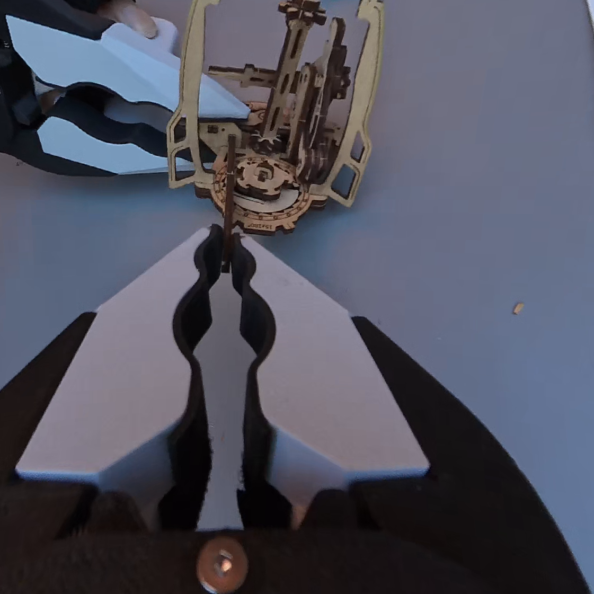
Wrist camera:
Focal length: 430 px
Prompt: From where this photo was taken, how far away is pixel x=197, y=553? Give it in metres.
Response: 0.052 m

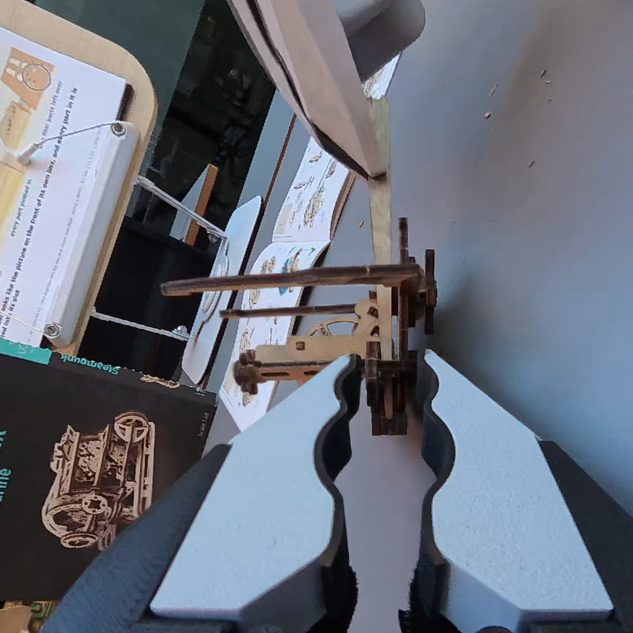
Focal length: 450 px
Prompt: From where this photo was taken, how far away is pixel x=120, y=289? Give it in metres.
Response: 1.358 m

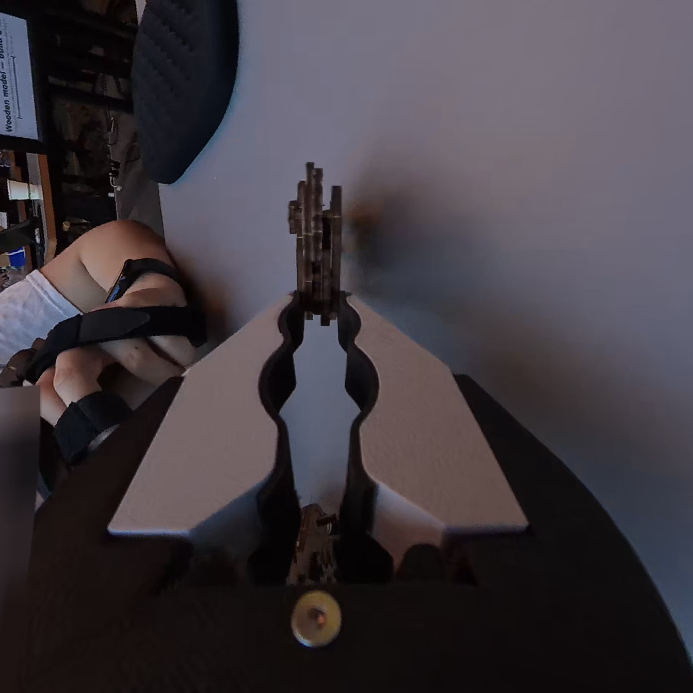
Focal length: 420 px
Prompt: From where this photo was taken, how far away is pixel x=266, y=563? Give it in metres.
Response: 0.184 m

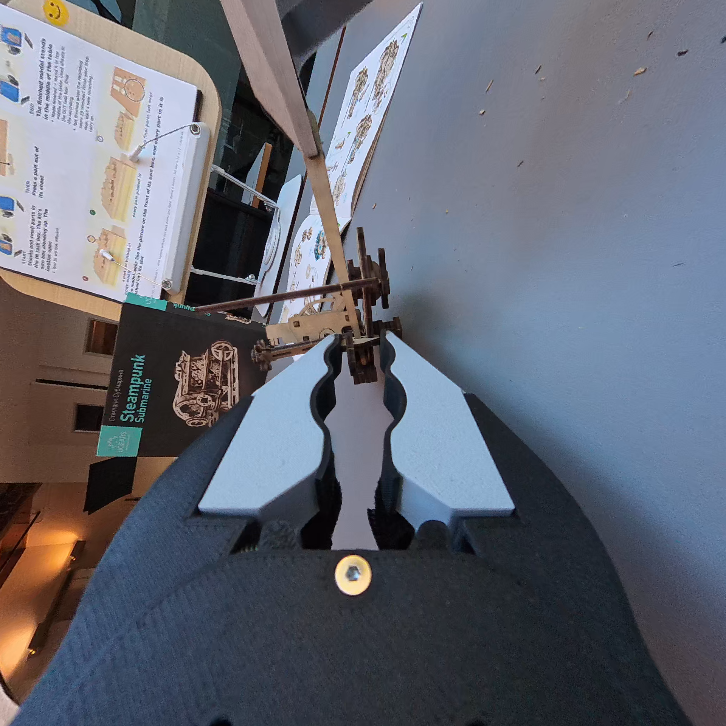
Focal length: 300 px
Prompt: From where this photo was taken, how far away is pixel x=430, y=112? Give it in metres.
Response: 0.190 m

